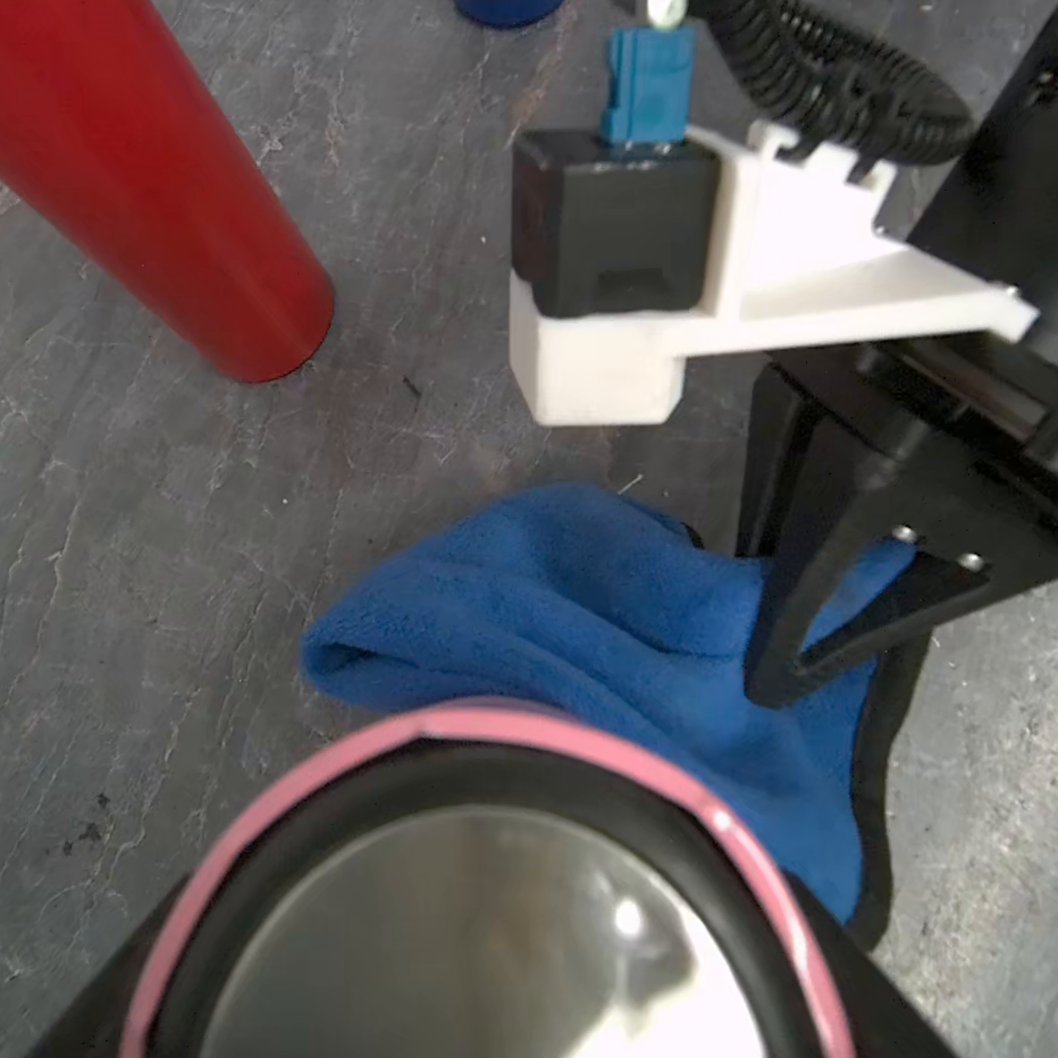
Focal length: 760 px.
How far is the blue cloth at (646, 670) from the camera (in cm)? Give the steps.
Actual size ≈ 13.3 cm
Edges: (391, 560), (851, 759)
Size in pixels = √((851 - 391)² + (759 - 560)²) = 501 px
Distance from the camera = focal length · actual size / size in pixels = 760 · 13.3 / 501 = 20.2 cm
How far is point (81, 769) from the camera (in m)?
0.31
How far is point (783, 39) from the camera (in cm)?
12.5
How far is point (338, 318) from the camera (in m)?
0.34
